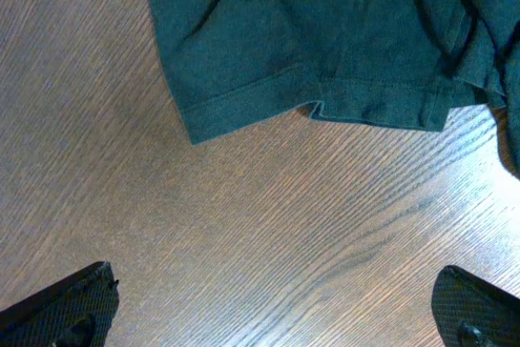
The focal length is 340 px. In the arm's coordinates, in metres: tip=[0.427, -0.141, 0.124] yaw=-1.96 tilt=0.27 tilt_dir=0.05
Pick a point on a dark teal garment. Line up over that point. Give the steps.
Dark teal garment: at (386, 45)
Where the gripper would land: (298, 173)
Gap right in the image ≈ 0.049 m
Gap up in the image ≈ 0.078 m
Image right, in the arm's axes = (cos(yaw), sin(yaw)) = (cos(-1.96), sin(-1.96)) = (-0.379, -0.925)
Image up, in the arm's axes = (-sin(yaw), cos(yaw)) = (0.925, -0.379)
Move = gap right × image right + gap up × image up = 0.049 × (-0.379, -0.925) + 0.078 × (0.925, -0.379) = (0.054, -0.075) m
Target = tip + move = (0.427, -0.141) + (0.054, -0.075) = (0.481, -0.216) m
Length of the move = √(0.054² + (-0.075)²) = 0.092 m
Lined up already (within 0.02 m)? 0.092 ≥ 0.02, so no
